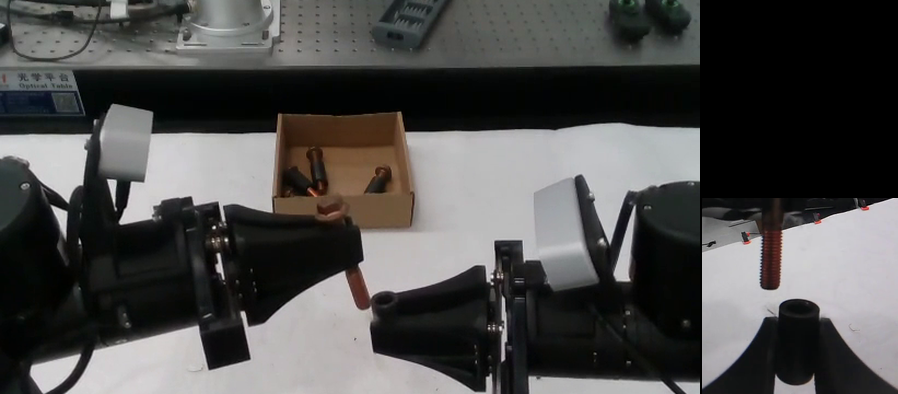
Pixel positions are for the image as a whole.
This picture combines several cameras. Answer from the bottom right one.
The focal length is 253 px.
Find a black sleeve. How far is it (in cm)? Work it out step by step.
Position in the image: (799, 340)
Opposite edges: (795, 385), (800, 299)
Size in the image = √((800 − 795)² + (385 − 299)²) = 86 px
Physical size ≈ 3.4 cm
Distance = focal length × physical size / size in the image = 253 × 3.4 / 86 = 10.0 cm
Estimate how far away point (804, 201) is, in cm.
10.0
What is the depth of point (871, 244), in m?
0.527
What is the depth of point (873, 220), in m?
0.624
